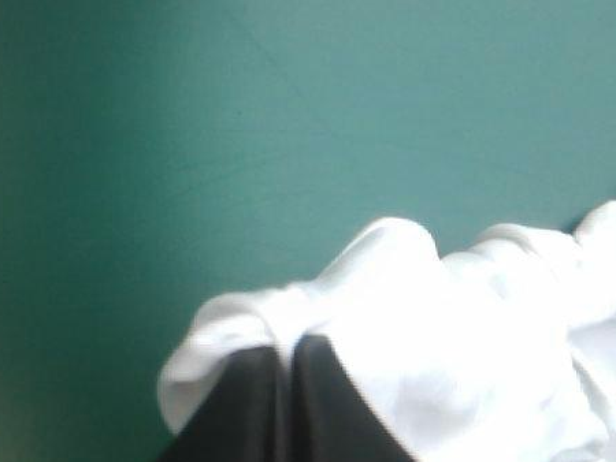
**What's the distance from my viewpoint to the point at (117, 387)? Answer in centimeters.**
31.8

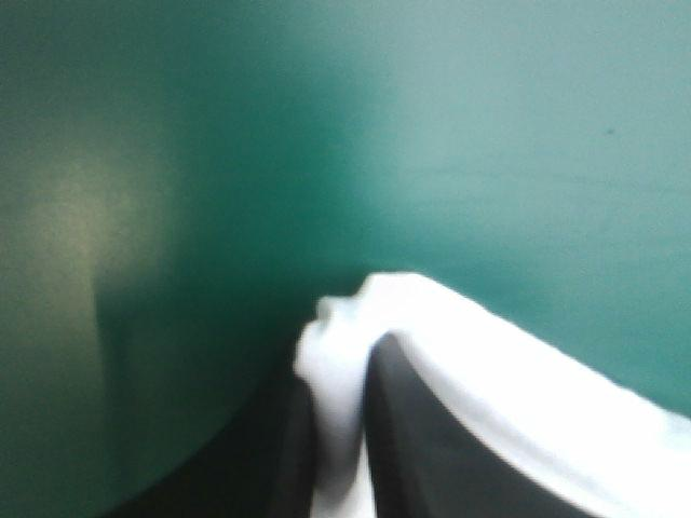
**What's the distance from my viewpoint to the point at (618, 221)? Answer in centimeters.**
11.5

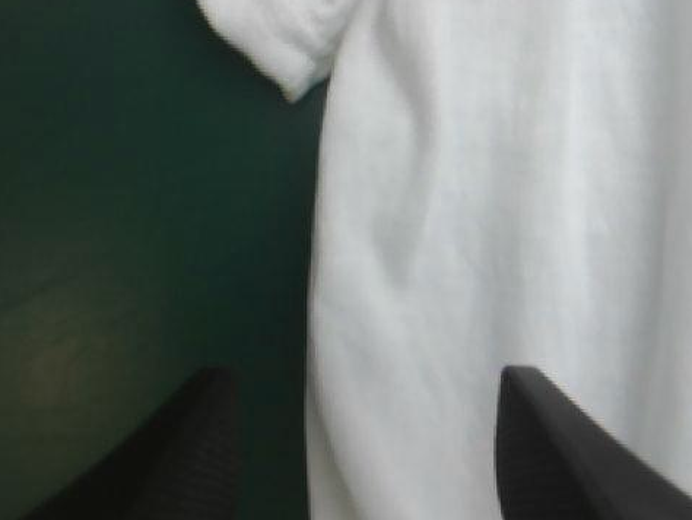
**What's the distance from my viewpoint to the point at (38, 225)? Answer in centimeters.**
17.9

